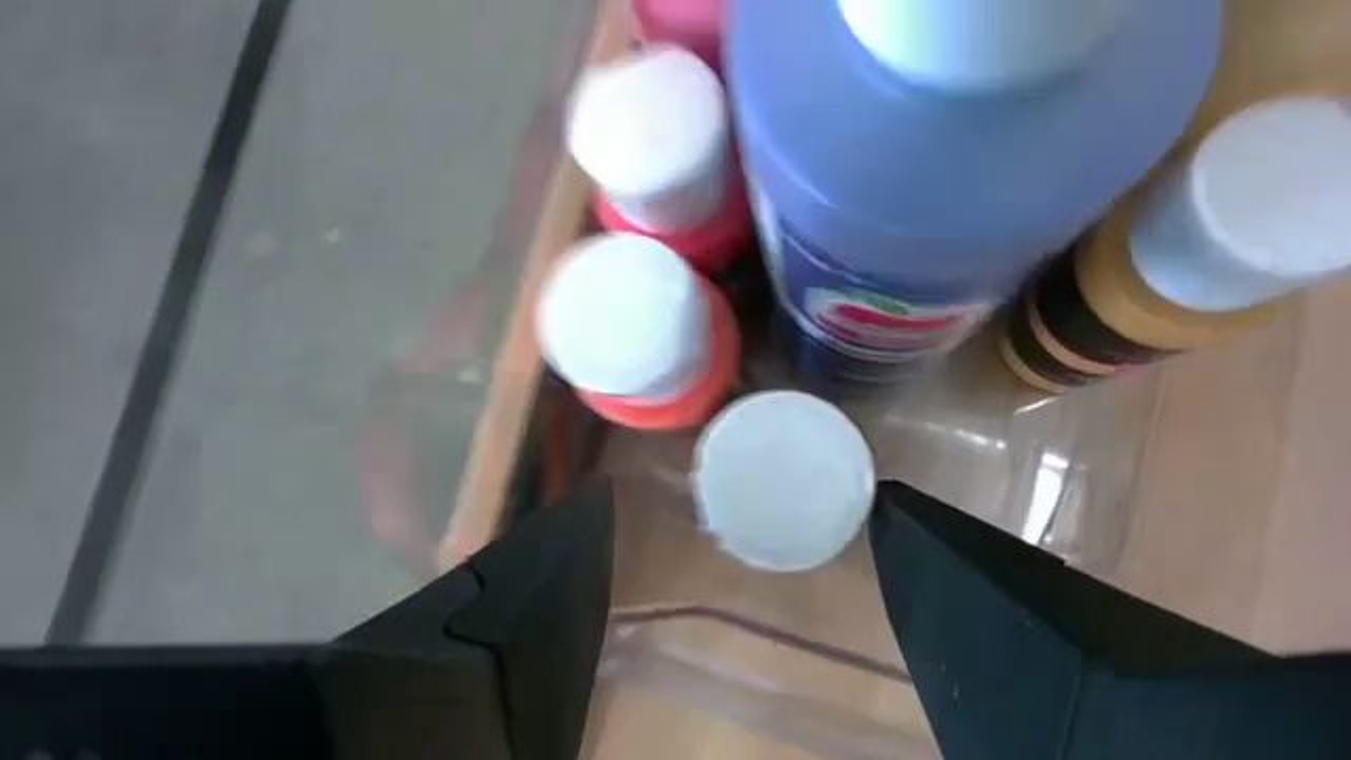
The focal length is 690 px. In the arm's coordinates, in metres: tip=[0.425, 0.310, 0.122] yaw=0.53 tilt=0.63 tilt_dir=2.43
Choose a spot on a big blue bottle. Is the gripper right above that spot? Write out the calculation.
Big blue bottle: at (929, 169)
Going straight down, the gripper lands at: (744, 505)
Error right in the image ≈ 0.027 m
Error up in the image ≈ 0.030 m
Image right, in the arm's axes = (cos(yaw), sin(yaw)) = (cos(0.53), sin(0.53)) = (0.863, 0.506)
Image up, in the arm's axes = (-sin(yaw), cos(yaw)) = (-0.506, 0.863)
Move = error right · image right + error up · image up = 0.027 · (0.863, 0.506) + 0.030 · (-0.506, 0.863) = (0.008, 0.040) m
New position = tip + move = (0.425, 0.310) + (0.008, 0.040) = (0.433, 0.350) m
Distance to move = √(0.008² + 0.040²) = 0.041 m
Lined up (within 0.02 m)? 0.041 ≥ 0.02, so no
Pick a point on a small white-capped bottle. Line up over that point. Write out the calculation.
Small white-capped bottle: at (782, 480)
Going straight down, the gripper lands at: (744, 505)
Error right in the image ≈ 0.006 m
Error up in the image ≈ 0.003 m
Image right, in the arm's axes = (cos(yaw), sin(yaw)) = (cos(0.53), sin(0.53)) = (0.863, 0.506)
Image up, in the arm's axes = (-sin(yaw), cos(yaw)) = (-0.506, 0.863)
Move = error right · image right + error up · image up = 0.006 · (0.863, 0.506) + 0.003 · (-0.506, 0.863) = (0.004, 0.006) m
New position = tip + move = (0.425, 0.310) + (0.004, 0.006) = (0.429, 0.316) m
Distance to move = √(0.004² + 0.006²) = 0.007 m
Already lined up (within 0.02 m)? 0.007 < 0.02, so yes
